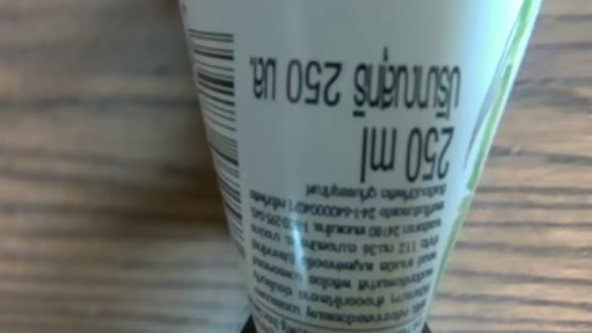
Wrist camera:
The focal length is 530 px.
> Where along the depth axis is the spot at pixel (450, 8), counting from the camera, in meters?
0.07 meters.
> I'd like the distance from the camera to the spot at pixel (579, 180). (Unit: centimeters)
12 centimeters.
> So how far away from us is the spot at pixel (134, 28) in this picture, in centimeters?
11 centimeters.
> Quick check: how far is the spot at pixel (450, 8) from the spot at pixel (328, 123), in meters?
0.02 meters.
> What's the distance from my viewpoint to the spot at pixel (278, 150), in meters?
0.07 meters.
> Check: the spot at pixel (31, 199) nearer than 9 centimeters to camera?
Nope.
